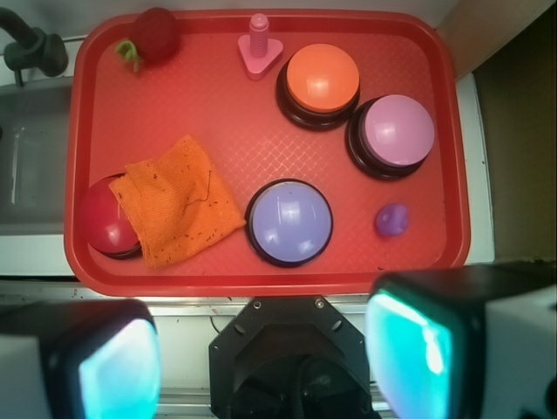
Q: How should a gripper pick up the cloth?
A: Pinch a raised fold and lift gently.
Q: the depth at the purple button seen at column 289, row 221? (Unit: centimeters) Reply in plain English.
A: 26.0 centimetres, roughly.
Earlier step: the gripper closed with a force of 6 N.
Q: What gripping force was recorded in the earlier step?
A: 6 N
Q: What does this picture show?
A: A robot gripper is over a red tray holding several colourful round push buttons, an orange cloth and a few small objects, beside a sink.
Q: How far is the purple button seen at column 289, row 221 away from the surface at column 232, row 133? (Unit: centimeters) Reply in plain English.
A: Close to 11.1 centimetres.
